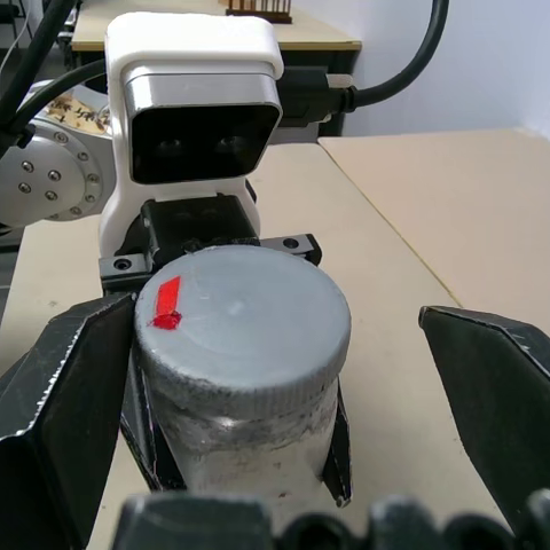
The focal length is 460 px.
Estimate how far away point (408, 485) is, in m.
0.26
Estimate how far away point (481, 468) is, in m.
0.08
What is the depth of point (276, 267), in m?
0.11
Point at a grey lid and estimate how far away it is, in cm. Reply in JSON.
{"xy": [258, 344], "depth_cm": 8.7}
